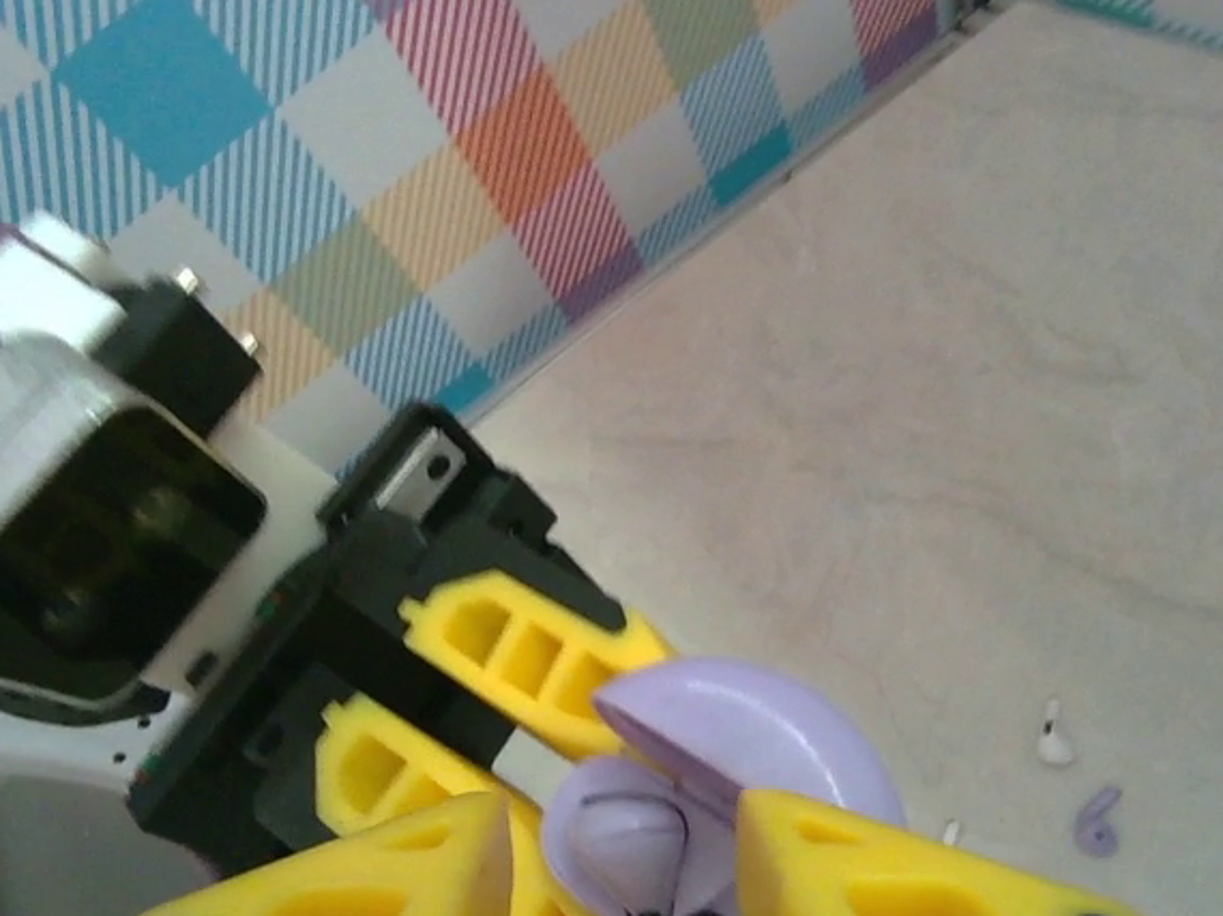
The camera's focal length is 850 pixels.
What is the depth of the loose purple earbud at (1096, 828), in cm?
37.9
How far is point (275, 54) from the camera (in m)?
0.525
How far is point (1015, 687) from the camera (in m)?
0.428
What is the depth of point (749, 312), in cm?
63.1
